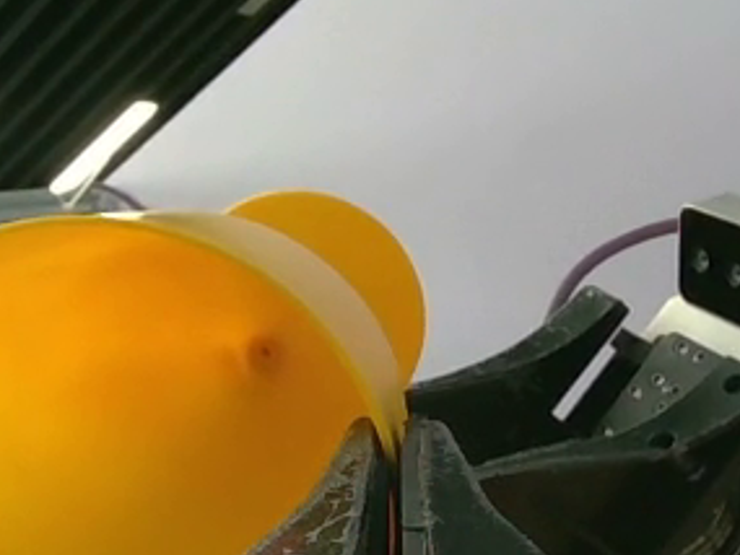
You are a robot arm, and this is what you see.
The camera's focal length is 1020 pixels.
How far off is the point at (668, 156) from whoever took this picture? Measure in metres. 0.792 m
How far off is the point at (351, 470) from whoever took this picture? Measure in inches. 4.6 in
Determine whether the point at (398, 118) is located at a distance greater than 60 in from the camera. no
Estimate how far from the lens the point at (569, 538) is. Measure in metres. 0.313 m
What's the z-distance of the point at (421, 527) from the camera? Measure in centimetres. 9.9 cm
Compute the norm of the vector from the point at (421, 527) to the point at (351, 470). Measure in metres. 0.019 m
